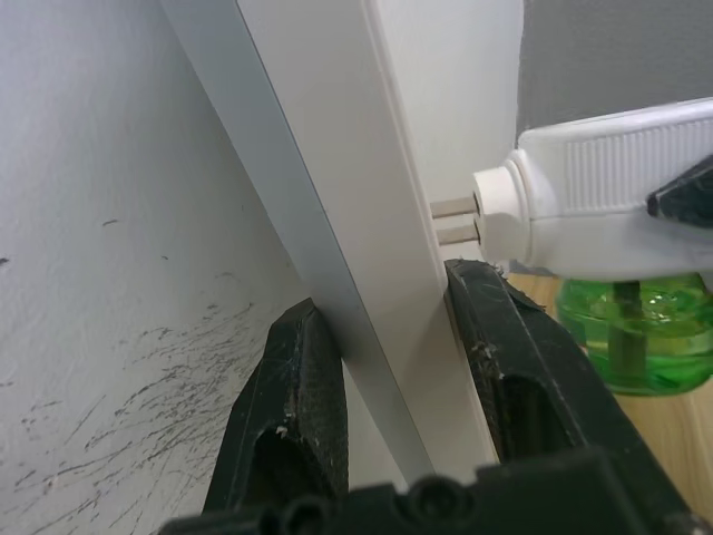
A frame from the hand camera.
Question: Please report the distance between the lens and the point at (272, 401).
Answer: 6.7 cm

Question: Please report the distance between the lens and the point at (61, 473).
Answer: 10.1 cm

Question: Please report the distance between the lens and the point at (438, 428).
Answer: 10.1 cm

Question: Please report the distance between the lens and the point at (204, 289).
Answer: 13.2 cm

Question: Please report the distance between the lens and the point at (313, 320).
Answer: 8.8 cm

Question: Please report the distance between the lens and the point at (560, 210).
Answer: 10.0 cm

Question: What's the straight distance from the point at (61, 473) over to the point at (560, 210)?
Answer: 13.1 cm

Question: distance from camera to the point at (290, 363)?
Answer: 7.3 cm

